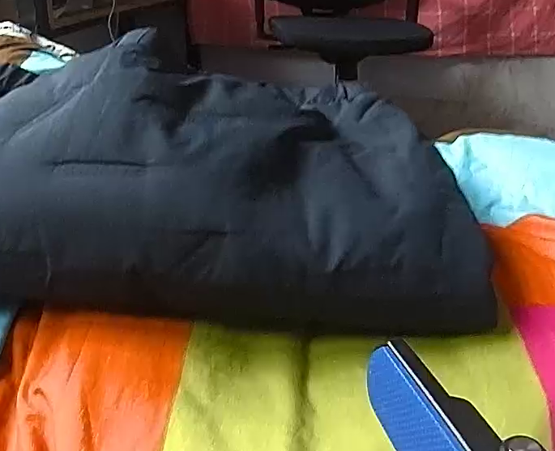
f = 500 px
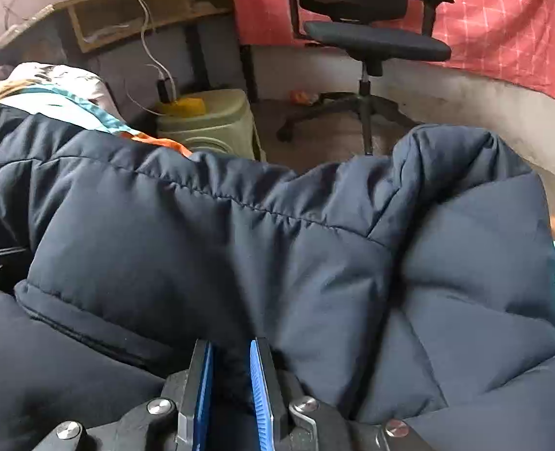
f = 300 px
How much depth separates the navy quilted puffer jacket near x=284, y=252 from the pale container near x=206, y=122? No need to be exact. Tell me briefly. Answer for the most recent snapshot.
Close to 56 centimeters.
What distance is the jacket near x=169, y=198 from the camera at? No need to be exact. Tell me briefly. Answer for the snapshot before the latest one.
That's 28 centimeters.
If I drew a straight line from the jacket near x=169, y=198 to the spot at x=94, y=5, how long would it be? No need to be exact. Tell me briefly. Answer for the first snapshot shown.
About 107 centimeters.
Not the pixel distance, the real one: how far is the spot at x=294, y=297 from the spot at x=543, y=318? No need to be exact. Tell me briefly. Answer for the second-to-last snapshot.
I'd say 18 centimeters.
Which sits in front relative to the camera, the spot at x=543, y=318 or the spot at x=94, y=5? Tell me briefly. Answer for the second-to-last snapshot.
Should be the spot at x=543, y=318.
